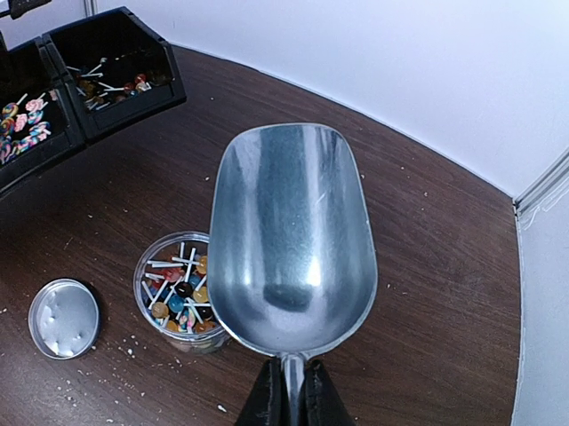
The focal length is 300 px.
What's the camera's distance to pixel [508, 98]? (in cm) 40.6
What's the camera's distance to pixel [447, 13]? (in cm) 36.0
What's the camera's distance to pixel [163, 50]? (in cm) 27.2
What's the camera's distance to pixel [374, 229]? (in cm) 39.1
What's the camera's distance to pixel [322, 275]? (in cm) 11.8
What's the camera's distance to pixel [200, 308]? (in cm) 22.9
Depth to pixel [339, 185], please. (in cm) 12.4
